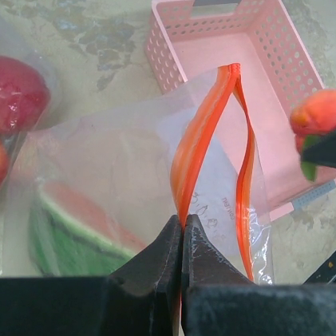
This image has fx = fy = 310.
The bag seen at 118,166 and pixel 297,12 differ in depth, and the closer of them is the bag seen at 118,166.
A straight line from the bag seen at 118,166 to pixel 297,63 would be 29.8cm long.
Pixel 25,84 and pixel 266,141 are 32.3cm apart.
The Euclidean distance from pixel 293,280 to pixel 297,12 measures 49.0cm.
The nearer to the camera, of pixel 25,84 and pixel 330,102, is pixel 330,102.
